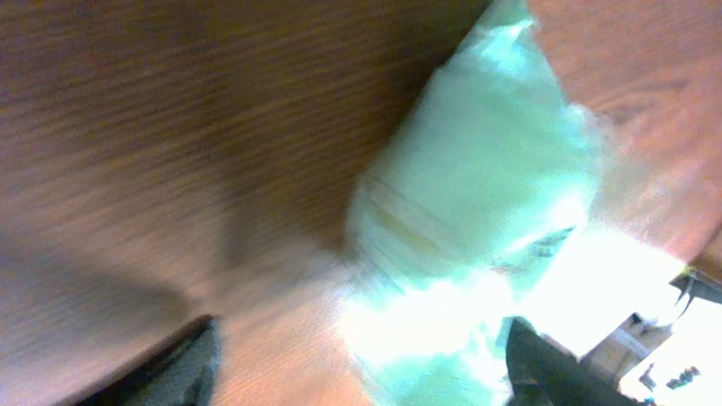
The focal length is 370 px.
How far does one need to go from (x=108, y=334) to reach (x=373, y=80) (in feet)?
0.289

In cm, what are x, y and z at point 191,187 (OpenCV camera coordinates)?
(-3.6, -0.3, 7.9)

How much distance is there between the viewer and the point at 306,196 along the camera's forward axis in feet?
0.317

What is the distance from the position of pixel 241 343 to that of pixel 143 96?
0.078 m

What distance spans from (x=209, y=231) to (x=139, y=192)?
0.72 inches

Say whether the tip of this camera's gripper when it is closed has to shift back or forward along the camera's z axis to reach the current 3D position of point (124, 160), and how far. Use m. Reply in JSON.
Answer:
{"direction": "back", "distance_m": 0.025}

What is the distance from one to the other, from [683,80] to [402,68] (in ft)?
0.611

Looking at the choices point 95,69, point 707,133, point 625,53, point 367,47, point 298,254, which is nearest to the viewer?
point 95,69

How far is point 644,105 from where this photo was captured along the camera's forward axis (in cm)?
17.9

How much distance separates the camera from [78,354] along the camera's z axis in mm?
85

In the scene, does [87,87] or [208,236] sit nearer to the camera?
[87,87]

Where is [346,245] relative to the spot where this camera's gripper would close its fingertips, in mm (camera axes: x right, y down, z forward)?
(-3, -21, 20)

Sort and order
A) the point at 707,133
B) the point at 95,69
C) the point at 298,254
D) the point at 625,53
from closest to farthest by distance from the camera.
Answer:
the point at 95,69 → the point at 298,254 → the point at 625,53 → the point at 707,133

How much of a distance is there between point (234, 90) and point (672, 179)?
1.061ft

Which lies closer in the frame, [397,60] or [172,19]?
[172,19]

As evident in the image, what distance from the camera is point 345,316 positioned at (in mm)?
133

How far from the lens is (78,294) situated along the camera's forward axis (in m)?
0.077

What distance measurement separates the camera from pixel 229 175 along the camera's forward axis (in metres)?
0.082

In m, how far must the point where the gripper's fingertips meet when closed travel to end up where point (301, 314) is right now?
0.031

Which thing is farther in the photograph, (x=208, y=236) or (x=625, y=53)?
(x=625, y=53)

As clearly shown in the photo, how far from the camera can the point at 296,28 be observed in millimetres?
74

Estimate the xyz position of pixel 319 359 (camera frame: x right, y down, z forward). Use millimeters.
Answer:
(-14, 60, 138)

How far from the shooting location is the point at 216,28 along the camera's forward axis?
6.7 cm

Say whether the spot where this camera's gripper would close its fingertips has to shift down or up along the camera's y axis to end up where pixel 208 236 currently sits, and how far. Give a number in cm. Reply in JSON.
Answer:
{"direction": "up", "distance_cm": 2.7}

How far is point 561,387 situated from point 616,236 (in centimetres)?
24.4

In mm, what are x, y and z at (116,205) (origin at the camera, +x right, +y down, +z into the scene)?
(-48, 1, 73)

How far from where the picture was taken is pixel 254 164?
0.277 ft
